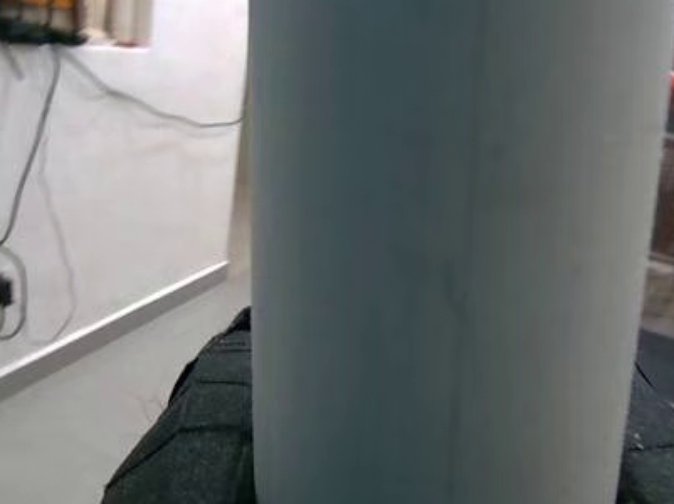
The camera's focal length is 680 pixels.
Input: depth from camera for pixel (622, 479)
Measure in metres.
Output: roughly 0.064 metres
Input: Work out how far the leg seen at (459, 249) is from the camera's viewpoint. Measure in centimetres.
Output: roughly 5.7 centimetres
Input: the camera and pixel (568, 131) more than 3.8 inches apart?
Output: no
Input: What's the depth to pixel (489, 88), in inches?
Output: roughly 2.1 inches
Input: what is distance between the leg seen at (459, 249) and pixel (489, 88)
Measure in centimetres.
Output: roughly 1.3 centimetres
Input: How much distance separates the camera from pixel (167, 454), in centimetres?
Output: roughly 6.5 centimetres
